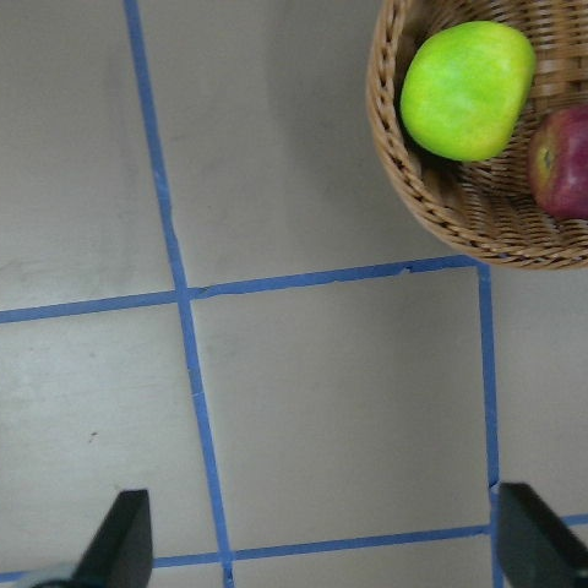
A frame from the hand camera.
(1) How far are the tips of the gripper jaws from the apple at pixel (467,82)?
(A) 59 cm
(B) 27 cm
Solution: (B) 27 cm
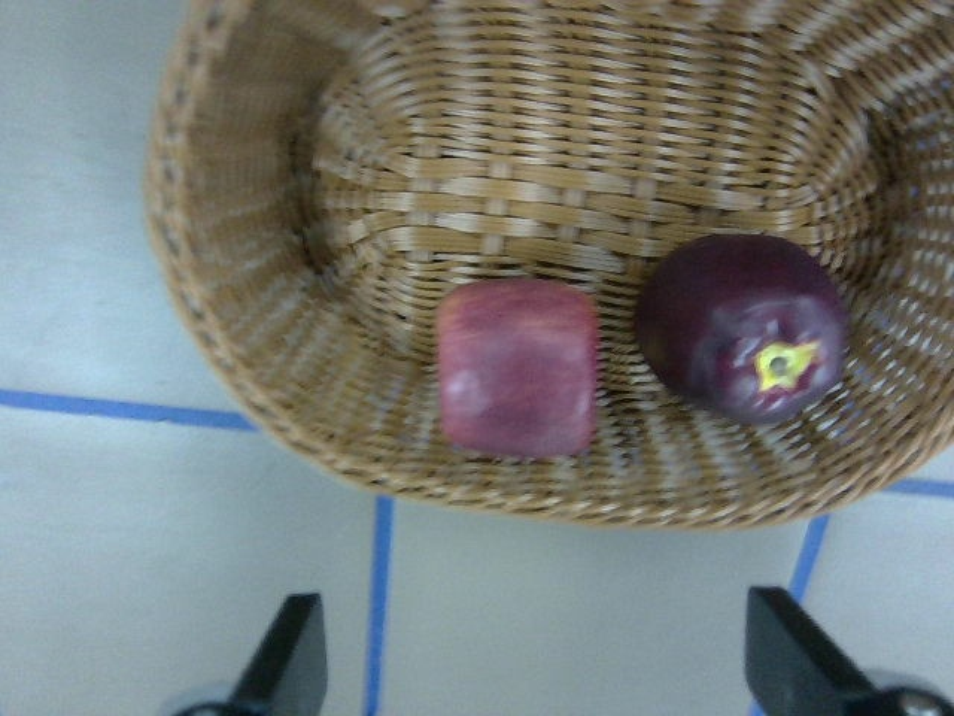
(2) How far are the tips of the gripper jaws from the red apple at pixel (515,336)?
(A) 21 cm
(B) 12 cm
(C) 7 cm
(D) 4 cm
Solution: (B) 12 cm
